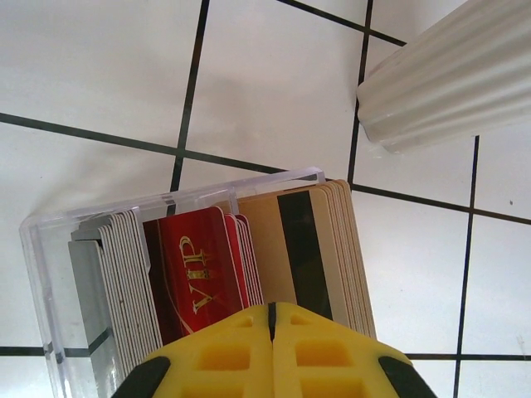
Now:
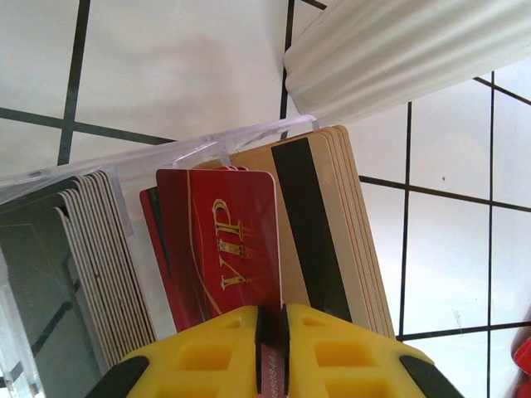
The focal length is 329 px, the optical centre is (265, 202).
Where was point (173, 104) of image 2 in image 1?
[261, 135]
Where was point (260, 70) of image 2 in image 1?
[336, 103]
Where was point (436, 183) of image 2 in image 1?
[503, 207]
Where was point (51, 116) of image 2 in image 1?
[168, 145]
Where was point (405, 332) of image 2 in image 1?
[462, 352]
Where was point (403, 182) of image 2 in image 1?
[467, 205]
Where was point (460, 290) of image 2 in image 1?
[524, 316]
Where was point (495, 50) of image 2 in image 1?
out of view
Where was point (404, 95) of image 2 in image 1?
[471, 132]
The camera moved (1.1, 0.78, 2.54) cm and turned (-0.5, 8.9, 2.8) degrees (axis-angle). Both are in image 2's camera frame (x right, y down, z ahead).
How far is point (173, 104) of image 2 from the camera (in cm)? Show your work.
In image 1: (261, 135)
Lens distortion: small
Corrected for the turn = (261, 135) rotated by (0.5, -8.9, -2.8) degrees = (206, 133)
Shift in x = 206 - 173 = 33 px
Pixels from centre = 206 - 265 = -59 px
Depth = (focal length * move right - pixels from centre * move ahead) / shift = (329 * 1.1 - (-59) * 2.54) / 33 = (361.9 - (-149.86)) / 33 = 511.76 / 33 = 15.5 cm
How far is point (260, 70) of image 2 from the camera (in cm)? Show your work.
In image 1: (336, 103)
Lens distortion: small
Corrected for the turn = (336, 103) rotated by (0.5, -8.9, -2.8) degrees = (279, 100)
Shift in y = 100 - 70 = 30 px
Pixels from centre = 100 - 202 = -102 px
Depth = (focal length * move down - pixels from centre * move ahead) / shift = (329 * 0.78 - (-102) * 2.54) / 30 = (256.62 - (-259.08)) / 30 = 515.7 / 30 = 17.2 cm
